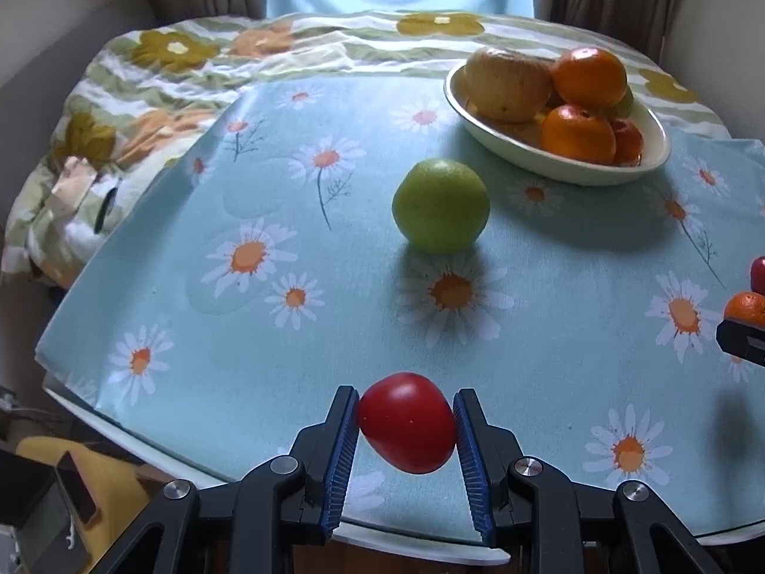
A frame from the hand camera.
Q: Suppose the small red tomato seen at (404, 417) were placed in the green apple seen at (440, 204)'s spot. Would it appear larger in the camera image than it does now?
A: no
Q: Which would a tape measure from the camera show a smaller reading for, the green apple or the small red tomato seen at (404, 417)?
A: the small red tomato
